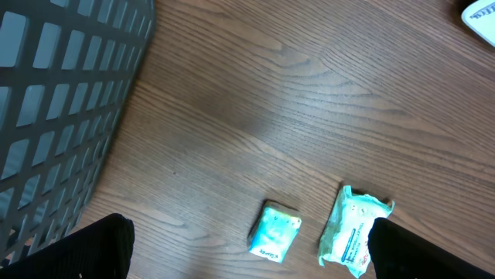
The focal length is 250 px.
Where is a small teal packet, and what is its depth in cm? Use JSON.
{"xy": [275, 229], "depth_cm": 33.8}
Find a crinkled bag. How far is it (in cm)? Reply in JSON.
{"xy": [356, 210], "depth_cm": 33.6}
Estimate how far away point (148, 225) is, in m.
0.37
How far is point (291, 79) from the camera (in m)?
0.32
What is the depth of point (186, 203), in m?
0.36
